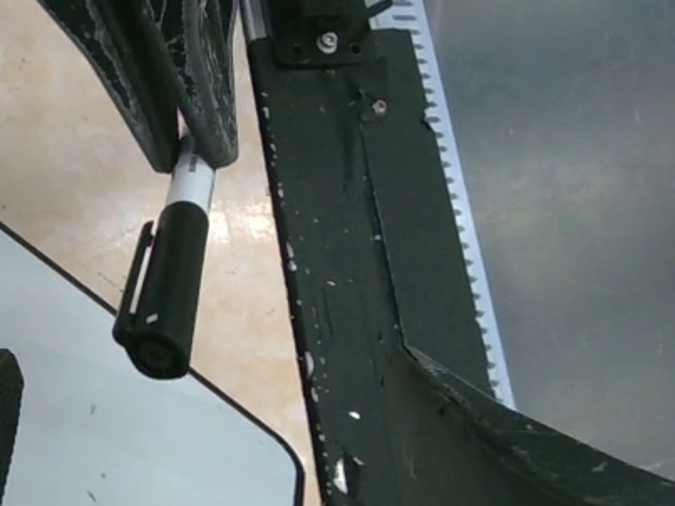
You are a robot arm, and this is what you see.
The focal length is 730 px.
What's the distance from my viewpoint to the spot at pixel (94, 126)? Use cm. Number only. 41
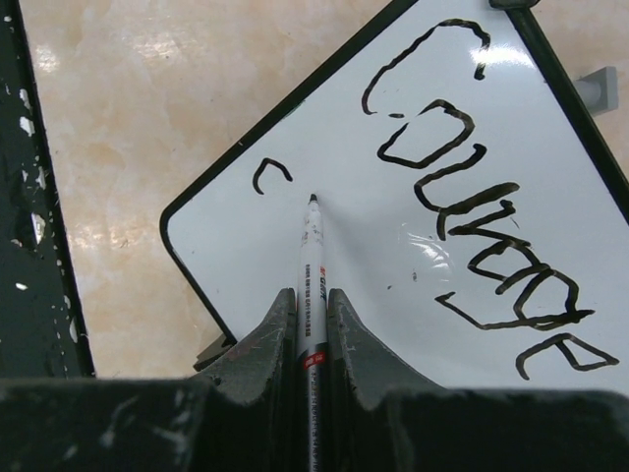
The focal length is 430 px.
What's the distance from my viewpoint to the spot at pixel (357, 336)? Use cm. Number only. 9
